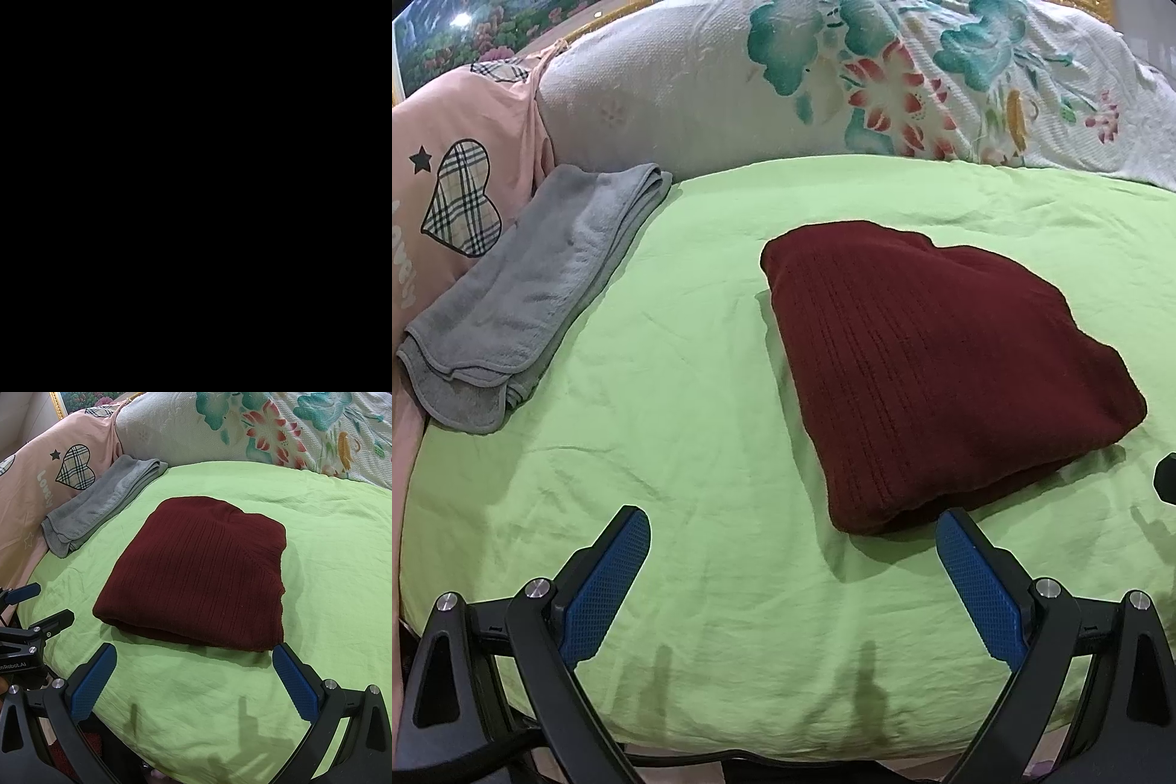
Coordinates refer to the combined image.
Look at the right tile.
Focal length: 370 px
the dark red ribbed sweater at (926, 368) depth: 0.184m.
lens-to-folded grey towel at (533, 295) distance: 0.370m.
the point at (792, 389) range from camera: 0.277m.
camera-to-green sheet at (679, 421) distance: 0.274m.
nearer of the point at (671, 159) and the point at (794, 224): The point at (794, 224).
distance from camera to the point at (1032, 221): 0.397m.
